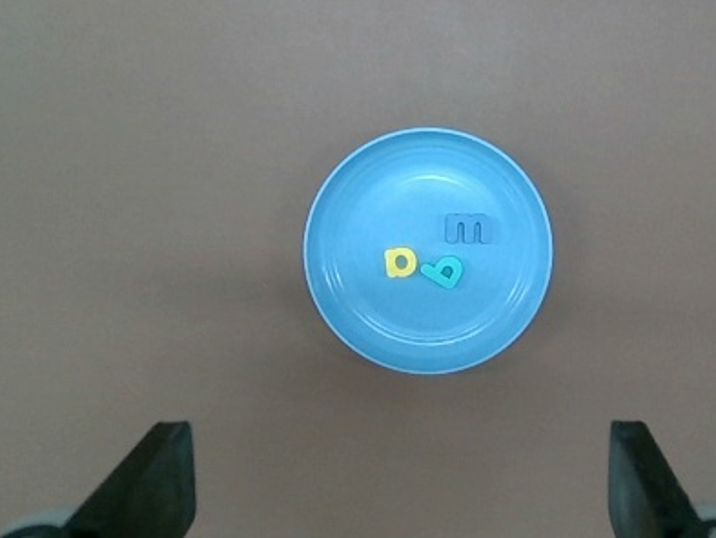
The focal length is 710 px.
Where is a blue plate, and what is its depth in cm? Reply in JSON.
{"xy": [429, 230], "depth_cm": 58.0}
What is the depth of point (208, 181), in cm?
57.8
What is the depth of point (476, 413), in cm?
59.4
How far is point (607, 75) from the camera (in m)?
0.58
